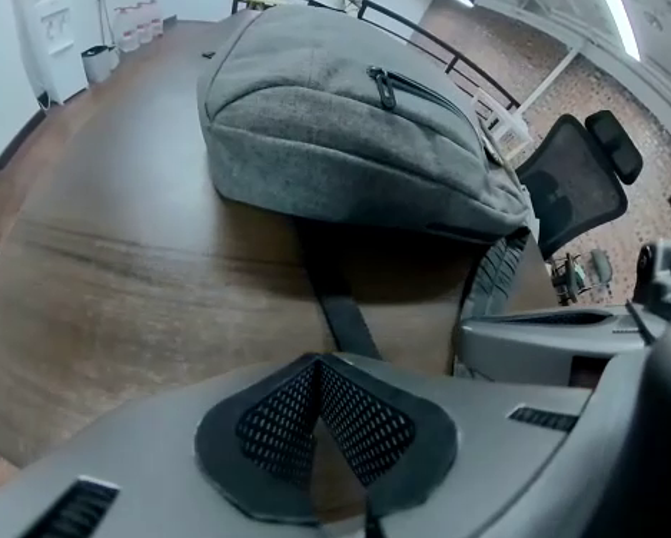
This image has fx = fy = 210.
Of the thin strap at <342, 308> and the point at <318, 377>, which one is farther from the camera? the thin strap at <342, 308>
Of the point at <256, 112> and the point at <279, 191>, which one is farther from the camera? the point at <279, 191>
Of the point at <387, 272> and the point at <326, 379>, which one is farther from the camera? the point at <387, 272>
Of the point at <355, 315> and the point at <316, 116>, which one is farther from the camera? the point at <355, 315>
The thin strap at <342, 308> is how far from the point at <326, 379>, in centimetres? around 7 centimeters
